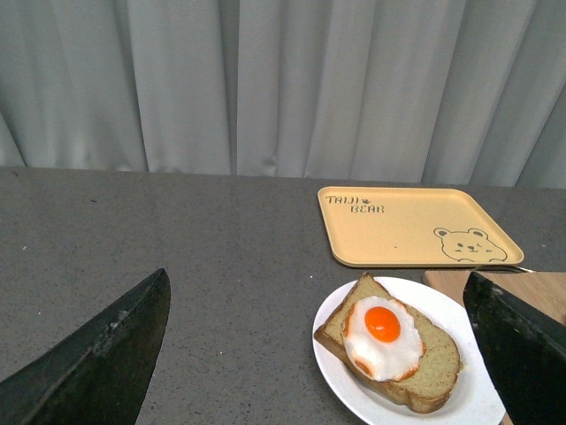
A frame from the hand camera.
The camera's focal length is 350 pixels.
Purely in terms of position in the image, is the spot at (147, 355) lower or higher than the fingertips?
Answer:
Lower
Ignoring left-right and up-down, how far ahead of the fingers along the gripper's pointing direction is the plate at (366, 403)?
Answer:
Approximately 121 millimetres
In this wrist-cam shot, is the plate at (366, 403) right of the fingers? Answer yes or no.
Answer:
Yes
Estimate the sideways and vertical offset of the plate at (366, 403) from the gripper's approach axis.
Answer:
70 millimetres right, then 246 millimetres down
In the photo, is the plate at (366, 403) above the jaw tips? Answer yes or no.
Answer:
No
